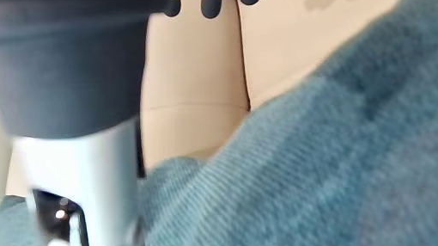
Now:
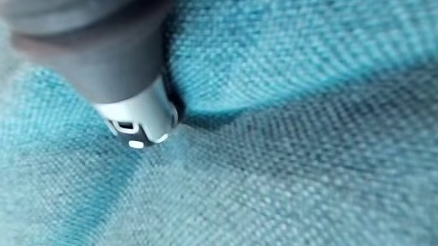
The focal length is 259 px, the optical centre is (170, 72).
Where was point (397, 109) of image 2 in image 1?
out of view
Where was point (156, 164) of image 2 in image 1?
out of view
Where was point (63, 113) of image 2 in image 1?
out of view
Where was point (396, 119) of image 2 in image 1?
out of view
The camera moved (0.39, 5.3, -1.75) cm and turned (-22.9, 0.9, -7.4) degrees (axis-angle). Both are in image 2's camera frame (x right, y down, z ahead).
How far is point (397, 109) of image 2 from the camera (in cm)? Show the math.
Match in image 1: out of view, so can't triangulate
Depth by eye ~ 4.5 cm
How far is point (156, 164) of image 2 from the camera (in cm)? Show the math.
Match in image 1: out of view, so can't triangulate
Depth by eye ~ 8.8 cm
